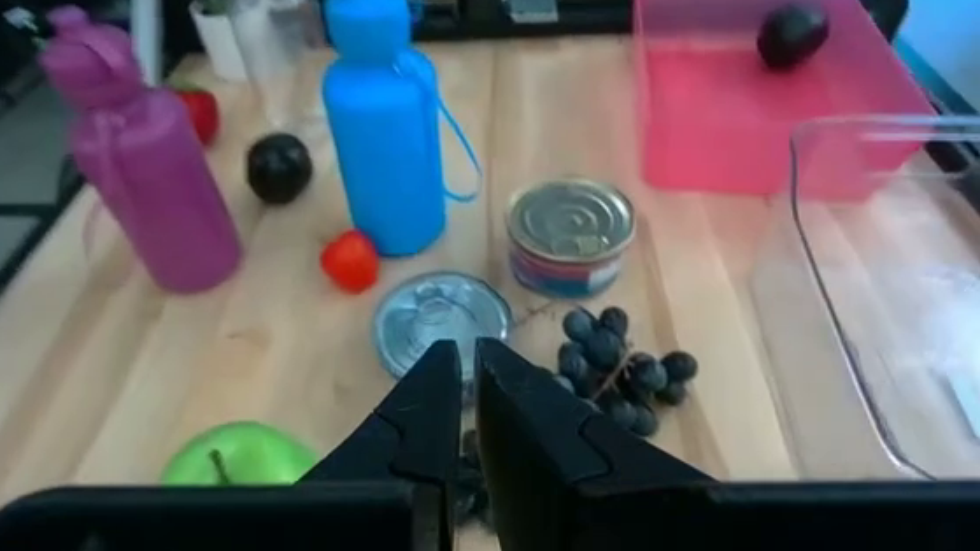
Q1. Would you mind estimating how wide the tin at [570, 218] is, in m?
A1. Maybe 0.076 meters.

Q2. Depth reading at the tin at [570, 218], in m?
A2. That's 0.383 meters.

